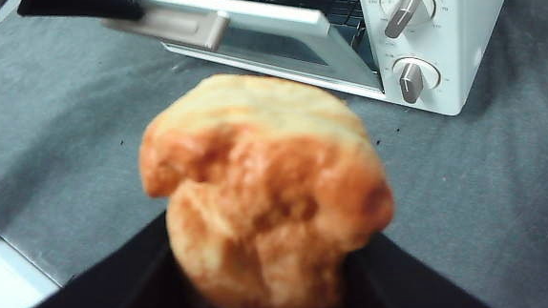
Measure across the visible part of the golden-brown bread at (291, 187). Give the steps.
Real size ≈ 4.5 cm
Endpoints: (171, 247), (373, 148)
Size in the image = √((373 - 171)² + (247 - 148)²) = 225 px
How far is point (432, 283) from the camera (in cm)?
7.3
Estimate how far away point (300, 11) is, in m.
0.33
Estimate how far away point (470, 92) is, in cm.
40.3
